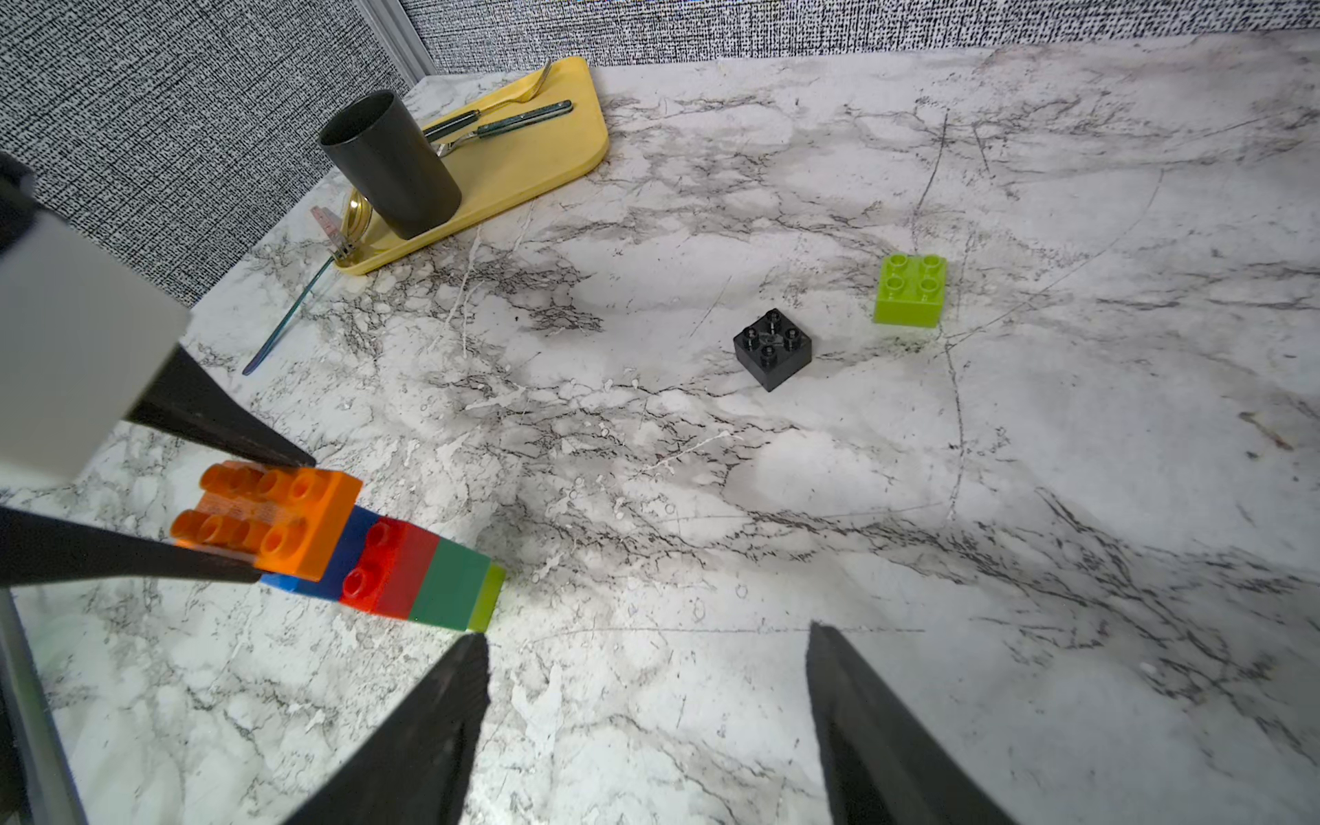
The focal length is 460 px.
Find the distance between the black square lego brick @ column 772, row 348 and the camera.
25.9 cm
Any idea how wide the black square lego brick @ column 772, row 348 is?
3.6 cm
